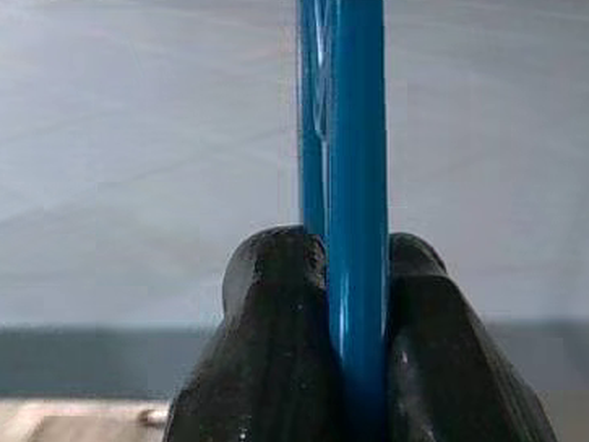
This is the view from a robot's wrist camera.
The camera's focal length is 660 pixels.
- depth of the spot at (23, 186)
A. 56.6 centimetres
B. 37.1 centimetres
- B
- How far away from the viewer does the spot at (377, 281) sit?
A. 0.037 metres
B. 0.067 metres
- B
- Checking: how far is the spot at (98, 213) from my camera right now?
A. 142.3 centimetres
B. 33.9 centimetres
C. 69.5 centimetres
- B
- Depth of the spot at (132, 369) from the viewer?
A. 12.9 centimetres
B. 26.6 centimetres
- B
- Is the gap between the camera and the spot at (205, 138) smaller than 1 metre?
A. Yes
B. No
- A
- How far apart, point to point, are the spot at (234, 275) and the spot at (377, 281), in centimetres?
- 1.9 centimetres
